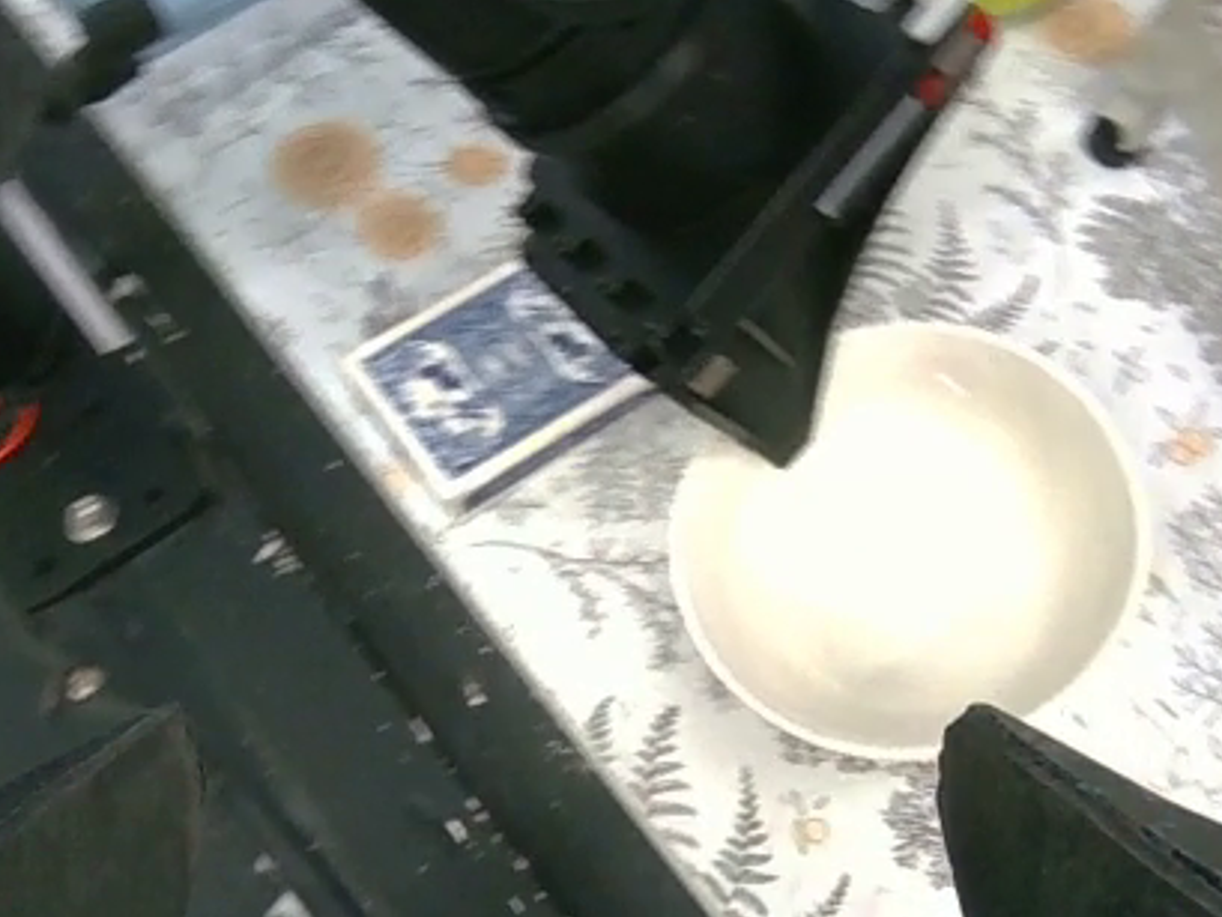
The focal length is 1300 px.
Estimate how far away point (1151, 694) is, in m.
0.405
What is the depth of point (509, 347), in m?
0.427
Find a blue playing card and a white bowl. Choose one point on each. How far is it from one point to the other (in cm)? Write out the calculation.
Blue playing card: pixel (485, 377), depth ≈ 42.3 cm
White bowl: pixel (909, 572), depth ≈ 36.4 cm
Gap across the image ≈ 13.9 cm
Depth gap = 42.3 - 36.4 = 5.9 cm
Straight-line distance = √(gap across the image² + depth gap²) = √(13.9² + 5.9²) = 15.1 cm
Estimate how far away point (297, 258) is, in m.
0.462
